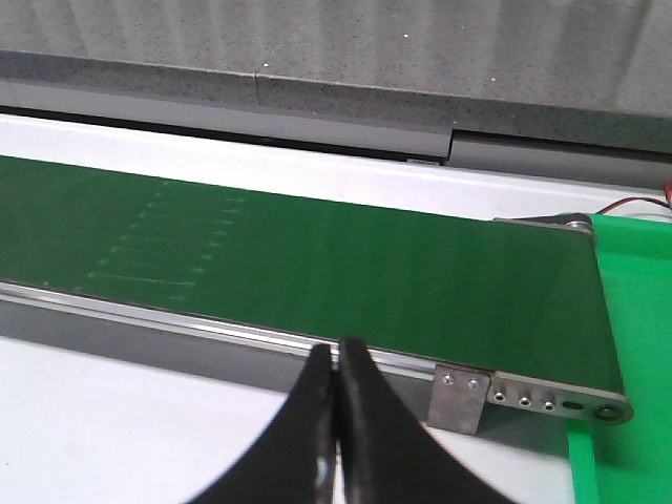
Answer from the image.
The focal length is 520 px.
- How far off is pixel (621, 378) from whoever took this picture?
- ~31.6 centimetres
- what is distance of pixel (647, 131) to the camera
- ~52.3 centimetres
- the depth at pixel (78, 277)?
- ~38.1 centimetres
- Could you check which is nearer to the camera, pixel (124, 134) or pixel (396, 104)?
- pixel (396, 104)
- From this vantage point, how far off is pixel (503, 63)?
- ~60.5 centimetres
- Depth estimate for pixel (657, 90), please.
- ~55.4 centimetres
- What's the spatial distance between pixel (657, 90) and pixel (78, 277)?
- ~58.9 centimetres
